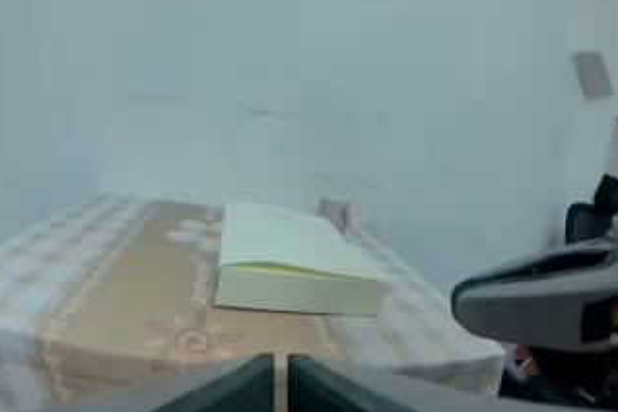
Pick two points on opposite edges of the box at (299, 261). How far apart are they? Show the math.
Physical span ~ 23.8 cm
Edges: (217, 253), (380, 269)
Span in the image = sqrt((380 - 217)**2 + (269 - 253)**2) = 164 px
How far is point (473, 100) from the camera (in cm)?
83.4
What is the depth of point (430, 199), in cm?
90.9
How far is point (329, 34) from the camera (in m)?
0.740
